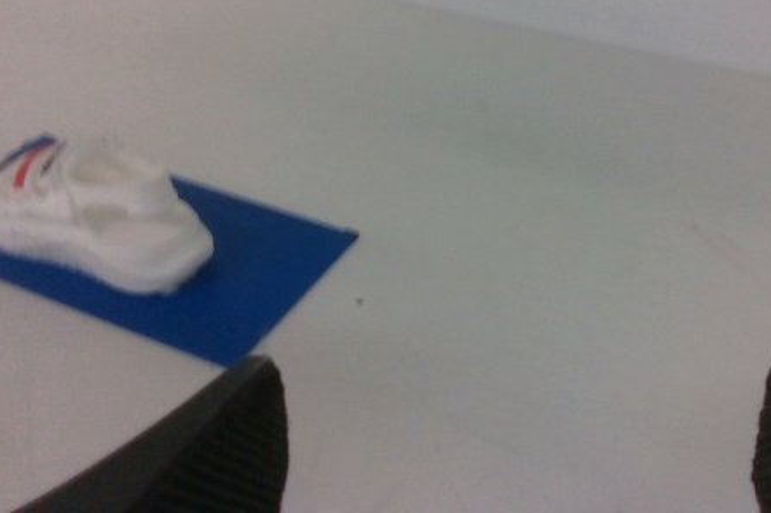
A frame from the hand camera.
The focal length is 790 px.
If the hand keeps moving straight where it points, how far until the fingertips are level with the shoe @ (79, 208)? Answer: 8.5 inches
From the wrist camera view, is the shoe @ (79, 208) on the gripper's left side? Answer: Yes
